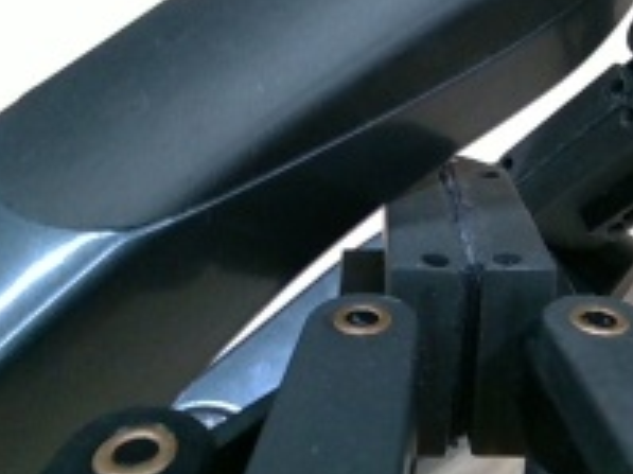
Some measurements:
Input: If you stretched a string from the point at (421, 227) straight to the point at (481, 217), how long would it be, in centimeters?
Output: Somewhere around 0.8 centimeters.
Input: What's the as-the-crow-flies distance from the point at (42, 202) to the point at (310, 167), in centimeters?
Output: Around 2.6 centimeters, point to point.
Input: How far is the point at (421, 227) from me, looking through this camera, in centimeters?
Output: It's about 8.5 centimeters away.
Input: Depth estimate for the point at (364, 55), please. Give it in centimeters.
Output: 7.0 centimeters.
